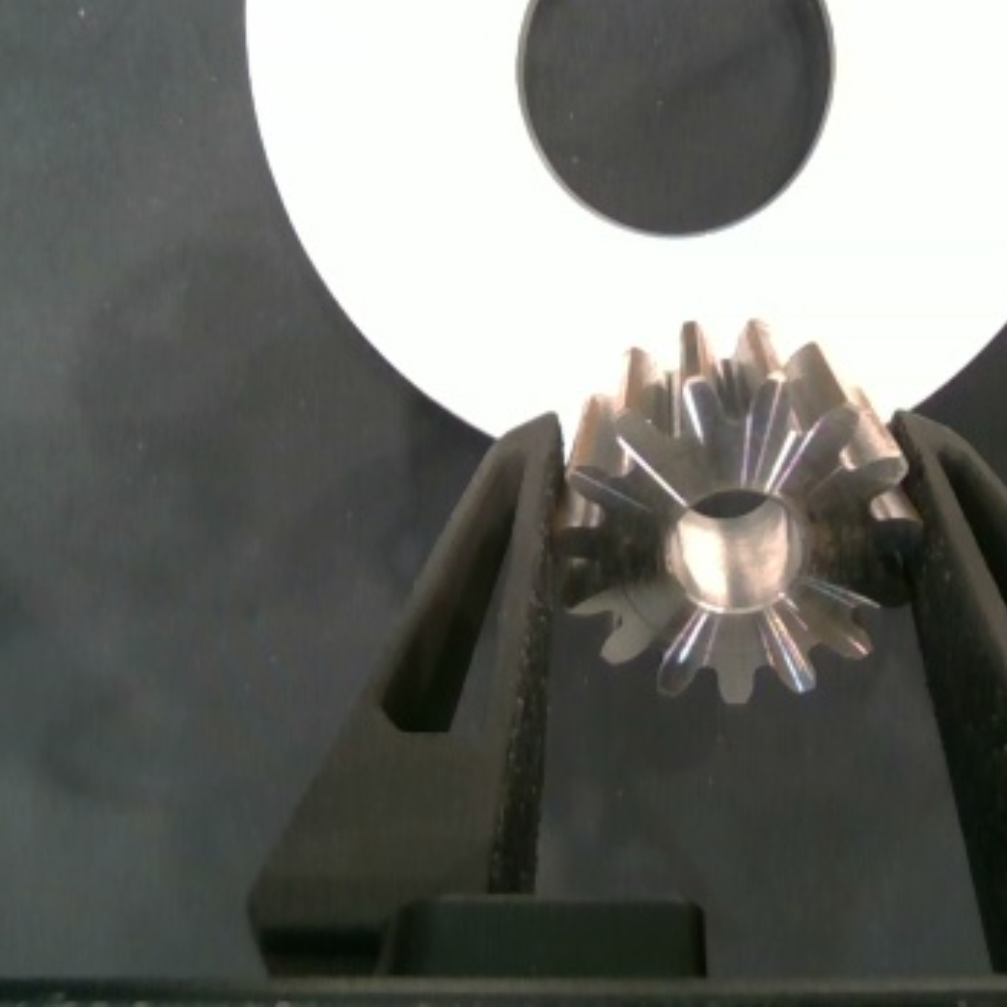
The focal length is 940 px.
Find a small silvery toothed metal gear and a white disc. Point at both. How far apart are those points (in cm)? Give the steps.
Small silvery toothed metal gear: at (733, 519), depth: about 12.1 cm
White disc: at (502, 293), depth: about 16.4 cm
Gap in the image plane: about 5.2 cm
Depth gap = 16.4 - 12.1 = 4.3 cm
Distance = sqrt(gap in the image plane^2 + depth gap^2) = sqrt(5.2^2 + 4.3^2) = 6.7 cm
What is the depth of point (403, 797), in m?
0.07
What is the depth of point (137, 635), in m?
0.21
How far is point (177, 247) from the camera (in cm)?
17.5
